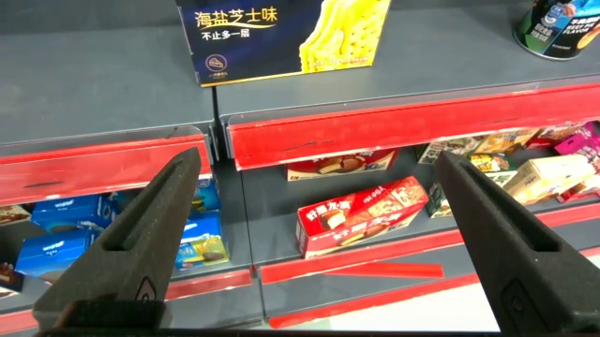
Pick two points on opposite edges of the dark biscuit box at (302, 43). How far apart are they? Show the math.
Real span ≈ 15.1 cm
Opposite edges: (187, 43), (378, 43)
Span in the image = 378 − 187 = 191 px
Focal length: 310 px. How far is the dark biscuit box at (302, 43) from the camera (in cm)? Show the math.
Distance from the camera = focal length × real span ÷ span in the image = 310 × 15.1 ÷ 191 = 24.5 cm
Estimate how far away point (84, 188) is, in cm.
23.1
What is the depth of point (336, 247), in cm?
55.7
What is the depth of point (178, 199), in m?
0.098
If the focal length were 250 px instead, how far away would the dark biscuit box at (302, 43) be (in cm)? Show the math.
Distance from the camera = focal length × real span ÷ span in the image = 250 × 15.1 ÷ 191 = 19.8 cm
